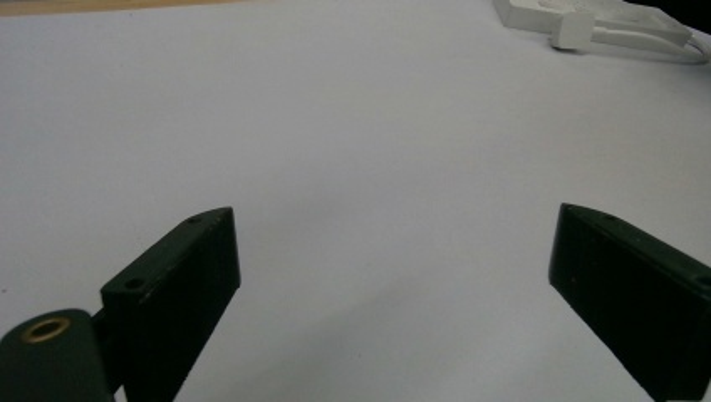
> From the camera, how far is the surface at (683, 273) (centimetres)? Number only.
6.3
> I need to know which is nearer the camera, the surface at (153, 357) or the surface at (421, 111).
surface at (153, 357)
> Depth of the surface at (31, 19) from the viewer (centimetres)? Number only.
29.6
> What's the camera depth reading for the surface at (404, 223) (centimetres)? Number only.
19.9
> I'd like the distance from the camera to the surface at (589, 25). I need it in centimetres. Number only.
38.0
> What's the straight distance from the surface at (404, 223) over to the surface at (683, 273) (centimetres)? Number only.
13.9
